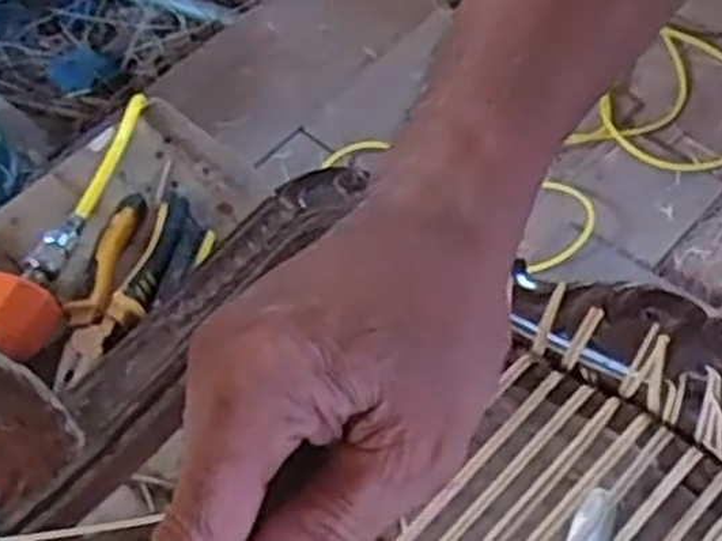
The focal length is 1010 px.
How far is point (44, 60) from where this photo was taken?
6.334ft

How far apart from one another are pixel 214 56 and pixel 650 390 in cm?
153.0

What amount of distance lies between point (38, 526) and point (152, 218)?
0.28 m

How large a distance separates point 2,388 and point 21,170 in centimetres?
130.5

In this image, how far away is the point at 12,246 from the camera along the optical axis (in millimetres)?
712

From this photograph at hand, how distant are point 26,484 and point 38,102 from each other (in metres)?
1.54

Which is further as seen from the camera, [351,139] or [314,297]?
[351,139]

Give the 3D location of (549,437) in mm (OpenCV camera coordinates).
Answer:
(92, 81, 488)

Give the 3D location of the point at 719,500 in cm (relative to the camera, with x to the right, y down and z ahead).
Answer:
(16.6, 10.7, 46.2)

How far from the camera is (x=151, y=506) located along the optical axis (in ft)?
1.95

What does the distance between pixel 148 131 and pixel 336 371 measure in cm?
52.4

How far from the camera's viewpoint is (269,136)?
1.74 metres

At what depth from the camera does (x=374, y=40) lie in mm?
1873

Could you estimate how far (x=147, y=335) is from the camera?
0.53 meters

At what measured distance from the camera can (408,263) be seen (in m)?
0.28

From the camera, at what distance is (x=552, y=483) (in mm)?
478

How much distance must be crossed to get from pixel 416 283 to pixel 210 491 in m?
0.08

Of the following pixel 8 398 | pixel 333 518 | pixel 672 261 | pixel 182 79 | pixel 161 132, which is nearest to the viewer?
pixel 333 518

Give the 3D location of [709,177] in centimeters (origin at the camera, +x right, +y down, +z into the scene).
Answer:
(58.2, -15.6, 167.2)

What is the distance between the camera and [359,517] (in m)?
0.27

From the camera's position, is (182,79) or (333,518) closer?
(333,518)

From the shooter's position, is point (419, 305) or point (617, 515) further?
point (617, 515)

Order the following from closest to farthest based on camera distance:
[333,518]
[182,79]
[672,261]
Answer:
[333,518], [672,261], [182,79]
